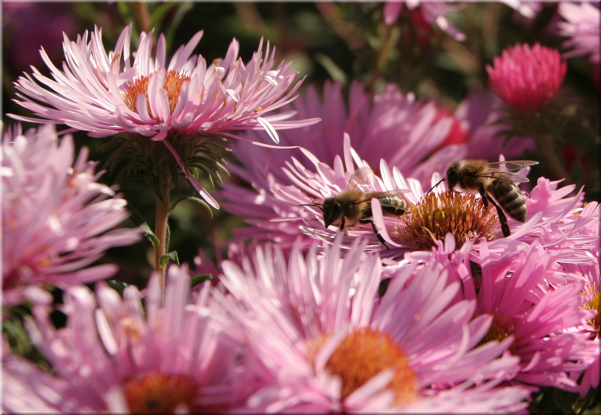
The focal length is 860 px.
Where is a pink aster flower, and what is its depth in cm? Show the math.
Position in the image: (391, 228)
Opposite edges: (249, 191), (591, 225)
Size in pixels = √((591 - 249)² + (225 - 191)²) = 344 px
Real size ≈ 4.7 cm
Depth = focal length · real size / size in pixels = 860 · 4.7 / 344 = 11.8 cm
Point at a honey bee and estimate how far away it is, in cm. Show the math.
Position in the image: (361, 204)
Opposite edges: (299, 205), (404, 199)
Size in pixels = √((404 - 299)² + (205 - 199)²) = 105 px
Real size ≈ 1.4 cm
Depth = focal length · real size / size in pixels = 860 · 1.4 / 105 = 11.5 cm
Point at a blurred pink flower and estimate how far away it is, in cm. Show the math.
Position in the image: (368, 137)
Opposite edges: (219, 193), (498, 106)
Size in pixels = √((498 - 219)² + (193 - 106)²) = 292 px
Real size ≈ 5.1 cm
Depth = focal length · real size / size in pixels = 860 · 5.1 / 292 = 15.0 cm
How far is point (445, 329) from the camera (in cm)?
9.3
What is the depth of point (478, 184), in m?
0.119
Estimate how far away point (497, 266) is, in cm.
10.2
